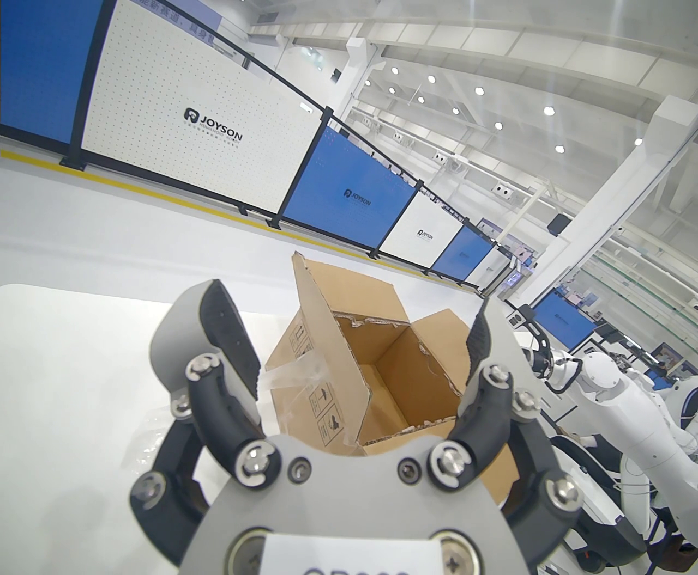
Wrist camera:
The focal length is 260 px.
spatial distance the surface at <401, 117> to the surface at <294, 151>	9.127 meters.
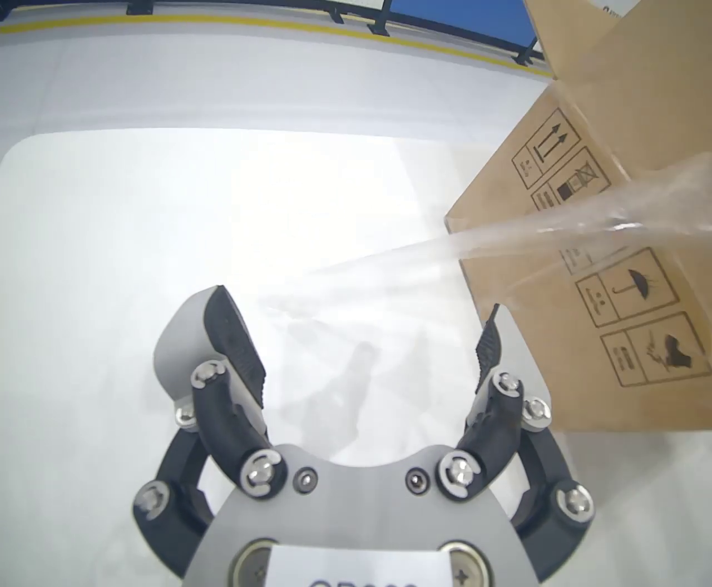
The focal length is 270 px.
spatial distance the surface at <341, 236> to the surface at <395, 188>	0.103 meters.
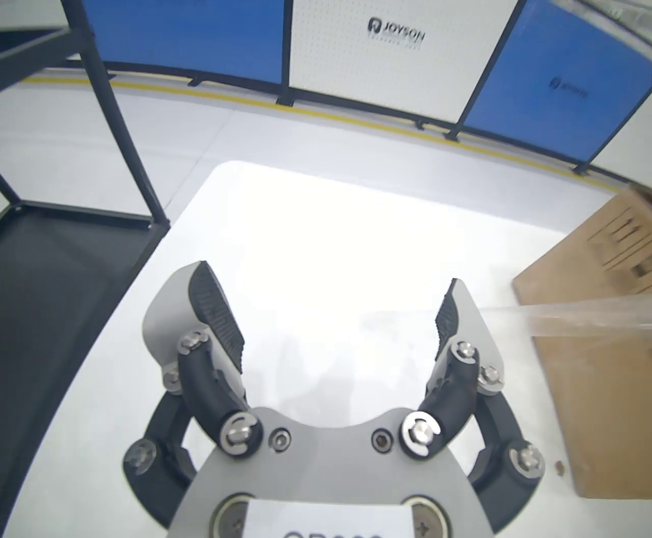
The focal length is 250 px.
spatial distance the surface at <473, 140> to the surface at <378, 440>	2.799 meters.
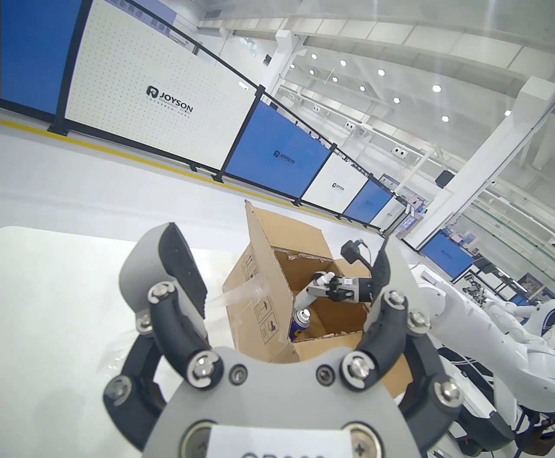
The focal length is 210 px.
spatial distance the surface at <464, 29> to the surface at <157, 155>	9.271 meters.
